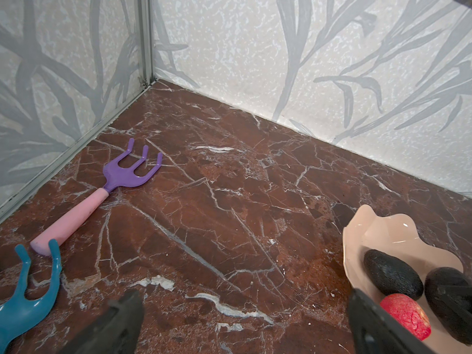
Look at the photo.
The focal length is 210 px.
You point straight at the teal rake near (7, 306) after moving 9.9 in left and 4.8 in down.
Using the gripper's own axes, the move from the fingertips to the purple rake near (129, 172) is 7.8 in left, 2.3 in down and 10.7 in forward.
